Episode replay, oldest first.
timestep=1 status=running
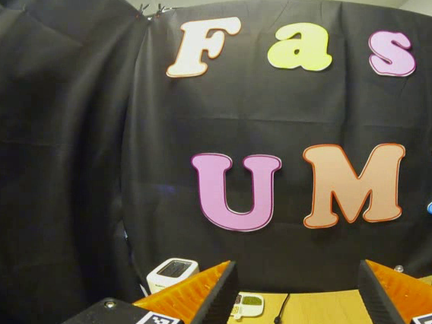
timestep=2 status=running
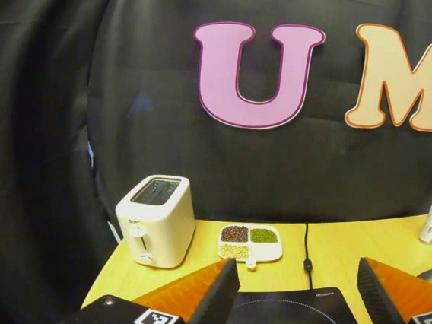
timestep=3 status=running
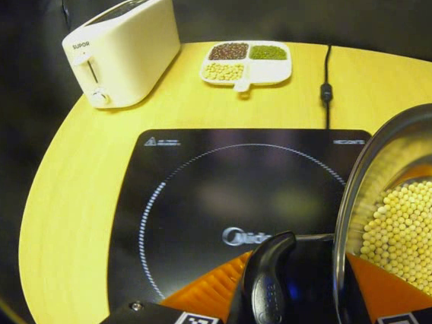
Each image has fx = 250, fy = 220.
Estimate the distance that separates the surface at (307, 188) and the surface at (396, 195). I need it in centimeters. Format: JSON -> {"estimate_cm": 8.2}
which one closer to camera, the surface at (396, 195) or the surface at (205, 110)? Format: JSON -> {"estimate": "surface at (396, 195)"}
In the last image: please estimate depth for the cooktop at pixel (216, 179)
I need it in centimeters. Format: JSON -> {"estimate_cm": 23.2}
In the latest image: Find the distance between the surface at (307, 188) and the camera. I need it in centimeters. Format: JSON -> {"estimate_cm": 20.7}
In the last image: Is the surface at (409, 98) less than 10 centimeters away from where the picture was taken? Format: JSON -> {"estimate": false}
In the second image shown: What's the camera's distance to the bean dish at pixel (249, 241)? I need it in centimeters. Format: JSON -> {"estimate_cm": 58.1}
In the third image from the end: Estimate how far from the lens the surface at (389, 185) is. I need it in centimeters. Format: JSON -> {"estimate_cm": 63.0}
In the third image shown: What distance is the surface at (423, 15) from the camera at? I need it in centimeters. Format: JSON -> {"estimate_cm": 27.6}
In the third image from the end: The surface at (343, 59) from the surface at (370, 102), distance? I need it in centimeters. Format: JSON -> {"estimate_cm": 19.7}
